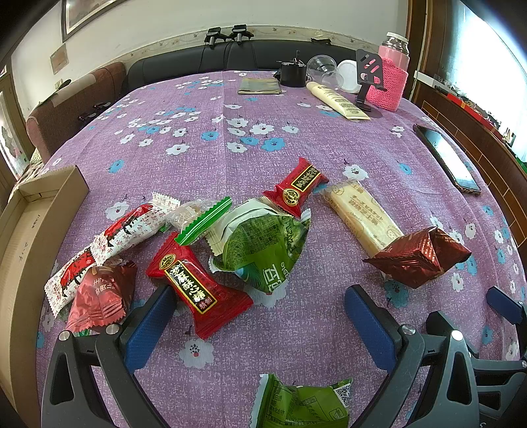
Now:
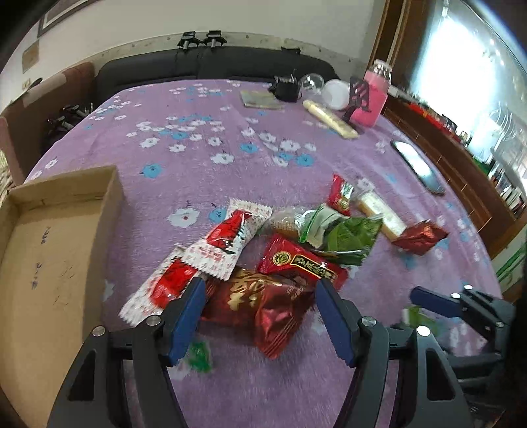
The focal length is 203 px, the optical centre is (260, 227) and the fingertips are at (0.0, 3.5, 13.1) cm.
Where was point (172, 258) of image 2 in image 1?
[87, 248]
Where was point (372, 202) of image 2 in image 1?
[350, 196]
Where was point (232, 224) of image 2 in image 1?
[127, 217]
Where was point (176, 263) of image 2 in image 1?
[86, 253]
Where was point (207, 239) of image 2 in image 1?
[105, 231]
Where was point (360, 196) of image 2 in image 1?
[334, 188]
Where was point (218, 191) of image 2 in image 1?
[155, 183]
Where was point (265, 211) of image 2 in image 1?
[175, 205]
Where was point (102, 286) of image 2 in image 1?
[53, 265]
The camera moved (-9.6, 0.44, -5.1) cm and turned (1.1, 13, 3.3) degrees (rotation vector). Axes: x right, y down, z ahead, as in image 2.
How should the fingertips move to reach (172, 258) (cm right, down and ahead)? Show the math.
Same point in image 1: (87, 248)
Lens distortion: too large to triangulate
Depth ≈ 13.3 cm
Right of the camera ≈ -6.2 cm
Down from the camera ≈ 2.2 cm
From the fingertips = (right, down, depth) - fingertips = (-6.2, 2.2, 13.3) - (0.0, 3.5, 13.1) = (-6.2, -1.3, 0.2) cm
Is that point where the fingertips would close? no
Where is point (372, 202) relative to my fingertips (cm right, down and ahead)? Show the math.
Same point in image 1: (350, 196)
Lens distortion: too large to triangulate
Depth ≈ 21.1 cm
Right of the camera ≈ 13.1 cm
Down from the camera ≈ -2.9 cm
From the fingertips = (right, down, depth) - fingertips = (13.1, -2.9, 21.1) - (0.0, 3.5, 13.1) = (13.1, -6.4, 8.0) cm
Is that point where the fingertips would close? no
